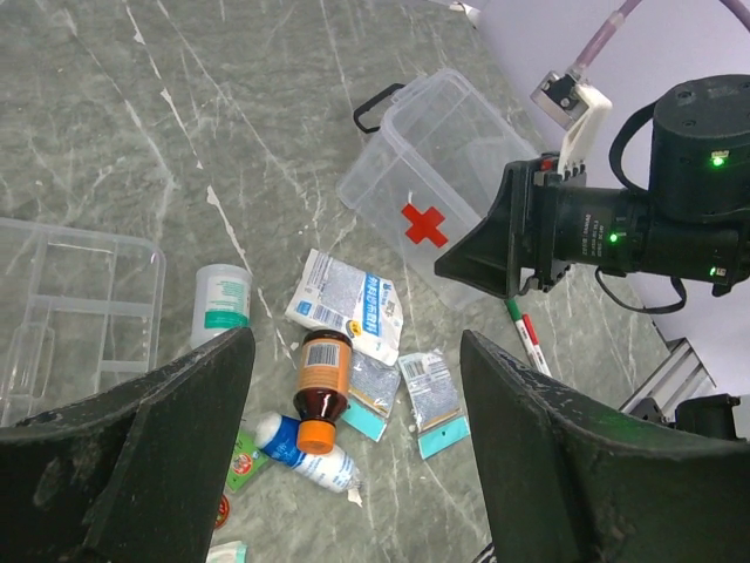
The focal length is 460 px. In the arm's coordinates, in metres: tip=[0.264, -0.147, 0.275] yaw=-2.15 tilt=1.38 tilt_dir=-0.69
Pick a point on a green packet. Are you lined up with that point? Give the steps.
Green packet: pixel (249, 458)
Going straight down, the gripper lands at: (212, 446)
Offset right in the picture ≈ 0.024 m
Offset up in the picture ≈ -0.009 m
Picture right, in the arm's axes = (cos(yaw), sin(yaw)) = (cos(-2.15), sin(-2.15)) = (-0.547, -0.837)
Picture up, in the arm's axes = (-sin(yaw), cos(yaw)) = (0.837, -0.547)
Move = offset right * picture right + offset up * picture up = 0.024 * (-0.547, -0.837) + (-0.009) * (0.837, -0.547) = (-0.021, -0.015) m
Target = tip + move = (0.264, -0.147) + (-0.021, -0.015) = (0.243, -0.162) m
Length of the move = sqrt((-0.021)^2 + (-0.015)^2) = 0.026 m
Lined up (within 0.02 m)? 0.026 >= 0.02, so no
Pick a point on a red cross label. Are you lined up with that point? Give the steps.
Red cross label: pixel (425, 223)
Going straight down, the gripper lands at: (212, 446)
Offset right in the picture ≈ 0.159 m
Offset up in the picture ≈ 0.219 m
Picture right, in the arm's axes = (cos(yaw), sin(yaw)) = (cos(-2.15), sin(-2.15)) = (-0.547, -0.837)
Picture up, in the arm's axes = (-sin(yaw), cos(yaw)) = (0.837, -0.547)
Move = offset right * picture right + offset up * picture up = 0.159 * (-0.547, -0.837) + 0.219 * (0.837, -0.547) = (0.096, -0.253) m
Target = tip + move = (0.264, -0.147) + (0.096, -0.253) = (0.360, -0.400) m
Length of the move = sqrt(0.096^2 + (-0.253)^2) = 0.271 m
Lined up (within 0.02 m)? 0.271 >= 0.02, so no
